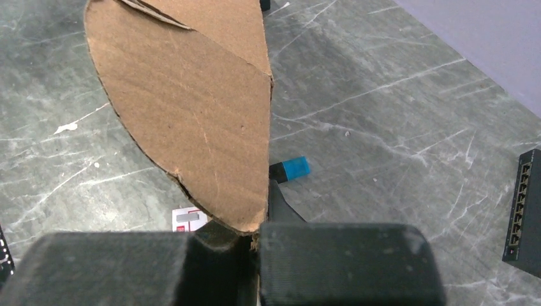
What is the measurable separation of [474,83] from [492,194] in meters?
0.18

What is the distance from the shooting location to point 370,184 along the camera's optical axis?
37.6cm

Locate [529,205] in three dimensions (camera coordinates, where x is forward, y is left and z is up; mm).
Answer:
(343, -319, -68)

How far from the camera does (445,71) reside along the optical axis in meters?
0.45

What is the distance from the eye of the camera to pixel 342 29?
18.96 inches

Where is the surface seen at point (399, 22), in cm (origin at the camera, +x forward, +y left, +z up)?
(48.8, -21.9, 22.9)

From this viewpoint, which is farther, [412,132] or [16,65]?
[16,65]

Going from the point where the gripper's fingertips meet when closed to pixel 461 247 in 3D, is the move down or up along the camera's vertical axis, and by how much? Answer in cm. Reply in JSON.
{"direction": "down", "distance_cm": 10.2}

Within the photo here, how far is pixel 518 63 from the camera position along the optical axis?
406 mm

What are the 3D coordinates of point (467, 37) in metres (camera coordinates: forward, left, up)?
(0.443, -0.310, 0.185)

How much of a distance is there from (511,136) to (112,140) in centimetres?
58.6

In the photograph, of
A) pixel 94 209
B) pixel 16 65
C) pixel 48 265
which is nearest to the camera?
pixel 48 265

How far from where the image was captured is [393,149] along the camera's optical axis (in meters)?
0.40

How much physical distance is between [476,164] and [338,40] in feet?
0.94

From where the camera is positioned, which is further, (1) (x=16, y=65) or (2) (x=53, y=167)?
(1) (x=16, y=65)

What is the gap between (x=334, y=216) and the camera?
0.36m

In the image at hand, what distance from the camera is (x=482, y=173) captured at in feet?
1.26

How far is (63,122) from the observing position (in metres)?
0.41

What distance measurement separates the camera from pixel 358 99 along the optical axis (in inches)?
16.84

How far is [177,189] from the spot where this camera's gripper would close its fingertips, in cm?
26.0

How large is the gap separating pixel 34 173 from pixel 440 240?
55.4 cm

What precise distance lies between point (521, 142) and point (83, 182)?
24.70 inches

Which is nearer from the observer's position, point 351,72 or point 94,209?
point 94,209

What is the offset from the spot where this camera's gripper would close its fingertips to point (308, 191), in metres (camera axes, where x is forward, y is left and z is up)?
(0.223, -0.050, -0.035)

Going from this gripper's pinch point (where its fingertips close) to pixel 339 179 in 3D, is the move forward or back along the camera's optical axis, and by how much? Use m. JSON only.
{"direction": "forward", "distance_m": 0.230}

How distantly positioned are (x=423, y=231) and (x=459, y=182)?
0.297ft

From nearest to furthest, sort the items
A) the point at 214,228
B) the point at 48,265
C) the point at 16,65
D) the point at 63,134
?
the point at 48,265 → the point at 214,228 → the point at 63,134 → the point at 16,65
